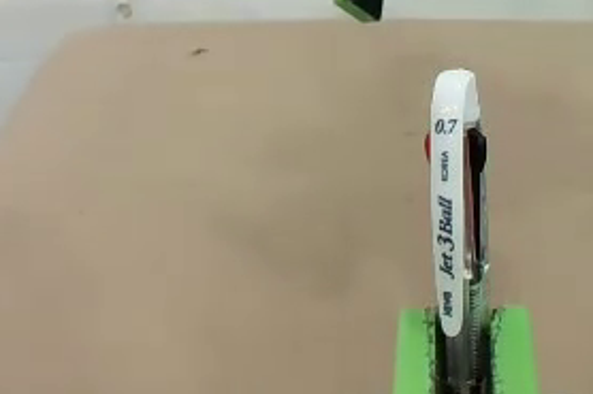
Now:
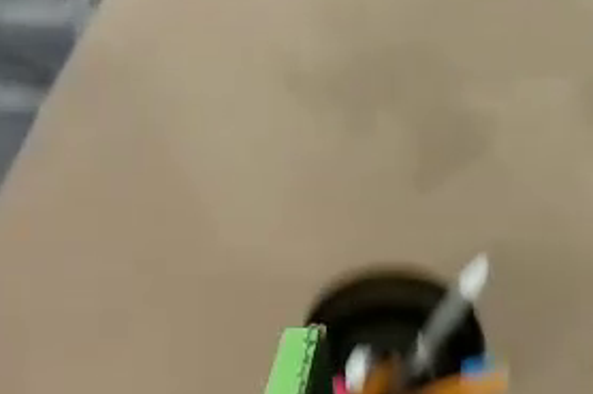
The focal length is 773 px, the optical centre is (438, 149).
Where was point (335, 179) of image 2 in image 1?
[313, 350]
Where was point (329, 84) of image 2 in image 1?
[283, 227]
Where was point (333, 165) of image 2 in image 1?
[307, 331]
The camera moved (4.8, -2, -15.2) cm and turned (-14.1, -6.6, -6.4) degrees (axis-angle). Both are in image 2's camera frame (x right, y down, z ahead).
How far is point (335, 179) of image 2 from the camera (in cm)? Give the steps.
Same point in image 1: (313, 350)
Lens distortion: too large to triangulate
Depth ≈ 52.4 cm
